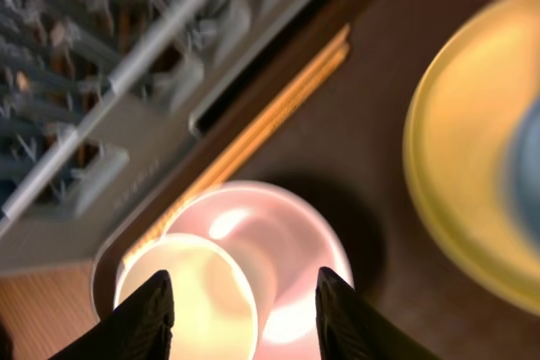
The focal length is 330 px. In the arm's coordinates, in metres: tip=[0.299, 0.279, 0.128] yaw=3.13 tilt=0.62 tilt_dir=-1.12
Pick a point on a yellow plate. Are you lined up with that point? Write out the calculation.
Yellow plate: pixel (495, 66)
Where the gripper would land if lowered straight down: (297, 253)
Gap right in the image ≈ 0.120 m
Gap up in the image ≈ 0.114 m
Image right, in the arm's axes = (cos(yaw), sin(yaw)) = (cos(3.13), sin(3.13)) = (-1.000, 0.012)
Image up, in the arm's axes = (-sin(yaw), cos(yaw)) = (-0.012, -1.000)
Move = gap right × image right + gap up × image up = 0.120 × (-1.000, 0.012) + 0.114 × (-0.012, -1.000) = (-0.121, -0.113) m
New position = tip + move = (0.299, 0.279) + (-0.121, -0.113) = (0.178, 0.166) m
Distance to move = √((-0.121)² + (-0.113)²) = 0.166 m
Lined up (within 0.02 m)? 0.166 ≥ 0.02, so no
